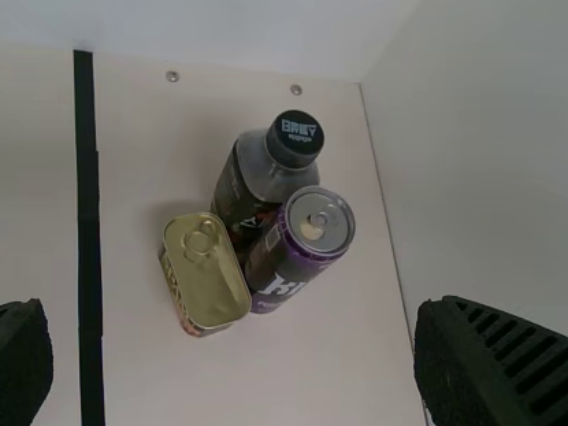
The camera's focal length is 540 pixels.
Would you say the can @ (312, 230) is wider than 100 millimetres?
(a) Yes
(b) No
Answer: (b)
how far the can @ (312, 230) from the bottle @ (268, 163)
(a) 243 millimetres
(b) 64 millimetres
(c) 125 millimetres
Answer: (b)
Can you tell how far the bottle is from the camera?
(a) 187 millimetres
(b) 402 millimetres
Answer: (b)
